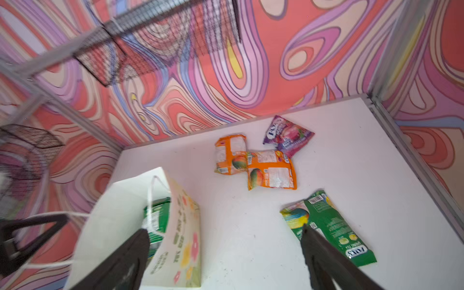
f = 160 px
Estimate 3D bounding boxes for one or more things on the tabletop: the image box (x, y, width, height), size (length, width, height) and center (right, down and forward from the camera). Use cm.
orange candy bag: [247, 150, 50, 40]; [14.0, 11.7, 4.3]; [12.6, 7.6, 53.5] cm
purple candy bag: [263, 115, 52, 43]; [13.5, 11.1, 4.5]; [19.0, -2.4, 58.4] cm
orange candy bag: [215, 134, 32, 41]; [13.8, 10.8, 5.0]; [0.1, 3.7, 60.5] cm

